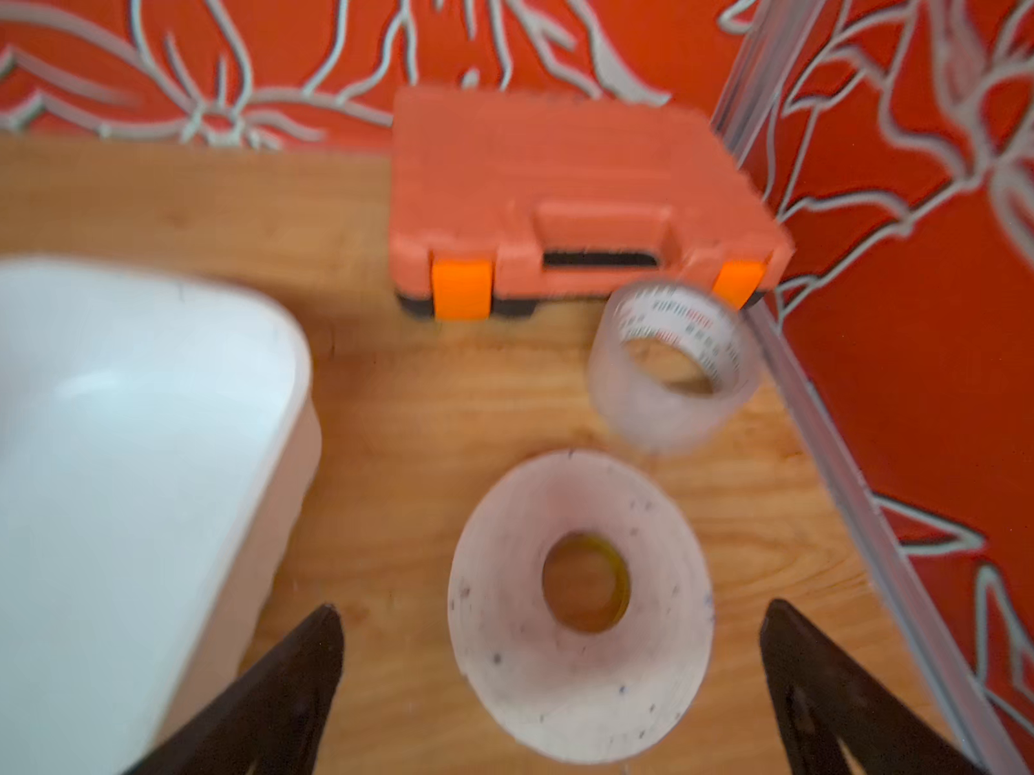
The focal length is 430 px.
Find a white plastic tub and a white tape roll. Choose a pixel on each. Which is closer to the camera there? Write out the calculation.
White plastic tub: pixel (134, 437), depth ≈ 20.7 cm
White tape roll: pixel (587, 695), depth ≈ 18.4 cm
Comparison: 18.4 < 20.7
Closer: white tape roll
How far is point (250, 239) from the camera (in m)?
0.298
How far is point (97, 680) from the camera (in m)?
0.158
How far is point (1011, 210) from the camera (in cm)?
23.5
